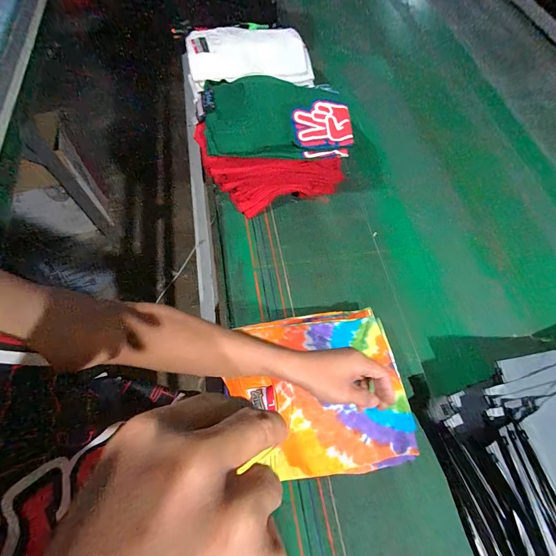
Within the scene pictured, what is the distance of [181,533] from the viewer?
88 mm

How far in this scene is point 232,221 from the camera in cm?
73.5

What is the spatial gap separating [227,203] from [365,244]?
0.354 meters

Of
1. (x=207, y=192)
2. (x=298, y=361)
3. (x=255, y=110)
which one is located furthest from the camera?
(x=207, y=192)

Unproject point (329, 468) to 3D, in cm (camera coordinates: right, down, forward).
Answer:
(7.3, 26.9, 42.8)

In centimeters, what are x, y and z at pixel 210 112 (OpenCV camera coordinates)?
(-13.3, -32.6, 59.5)

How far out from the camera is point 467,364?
1.764 ft

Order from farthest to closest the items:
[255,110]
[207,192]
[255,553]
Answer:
[207,192] > [255,110] > [255,553]

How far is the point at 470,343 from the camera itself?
56.3cm

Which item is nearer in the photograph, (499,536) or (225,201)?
(499,536)

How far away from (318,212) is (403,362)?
0.385 m

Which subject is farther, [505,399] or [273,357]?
[505,399]

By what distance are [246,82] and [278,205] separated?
25.5cm

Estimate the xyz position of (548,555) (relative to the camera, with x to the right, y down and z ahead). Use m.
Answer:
(0.358, 0.367, 0.401)

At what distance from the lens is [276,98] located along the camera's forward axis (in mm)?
603

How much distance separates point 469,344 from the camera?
55.9cm

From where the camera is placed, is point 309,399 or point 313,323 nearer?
point 309,399

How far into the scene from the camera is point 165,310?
0.394 metres

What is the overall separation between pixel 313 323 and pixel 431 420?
0.257 metres

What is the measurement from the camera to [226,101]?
1.940 feet

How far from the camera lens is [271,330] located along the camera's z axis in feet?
1.701

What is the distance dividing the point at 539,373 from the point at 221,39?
0.979 m

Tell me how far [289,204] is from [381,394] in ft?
1.553
